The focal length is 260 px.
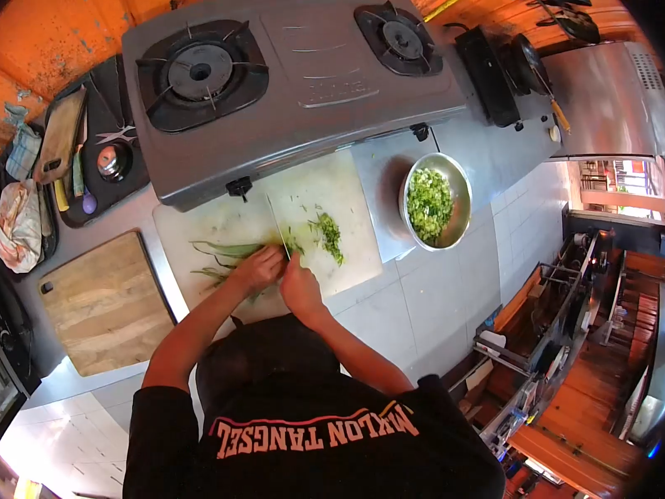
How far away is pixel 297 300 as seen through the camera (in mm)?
459

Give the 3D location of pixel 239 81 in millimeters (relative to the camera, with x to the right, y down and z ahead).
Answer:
(-147, -279, 334)

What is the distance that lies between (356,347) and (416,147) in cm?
55.4

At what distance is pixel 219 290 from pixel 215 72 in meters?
0.40

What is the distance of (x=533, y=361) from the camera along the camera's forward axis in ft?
5.00

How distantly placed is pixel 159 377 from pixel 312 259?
0.41 metres

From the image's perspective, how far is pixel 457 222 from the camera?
69.9 cm

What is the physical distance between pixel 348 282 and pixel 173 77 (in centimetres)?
57.8

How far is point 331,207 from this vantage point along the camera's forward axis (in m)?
0.58

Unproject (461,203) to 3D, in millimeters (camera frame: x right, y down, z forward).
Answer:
(381, -133, 678)

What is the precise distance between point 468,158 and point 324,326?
790mm

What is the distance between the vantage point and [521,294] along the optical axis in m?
2.40

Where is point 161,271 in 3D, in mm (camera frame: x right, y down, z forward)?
(-370, 48, 466)

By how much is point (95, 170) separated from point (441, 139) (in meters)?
1.01

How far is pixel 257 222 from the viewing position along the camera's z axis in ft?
1.70

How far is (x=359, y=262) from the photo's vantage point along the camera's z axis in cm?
62.2

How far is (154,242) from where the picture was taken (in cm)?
45.0

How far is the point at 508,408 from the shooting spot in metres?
1.34

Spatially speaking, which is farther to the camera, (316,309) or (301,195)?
(301,195)
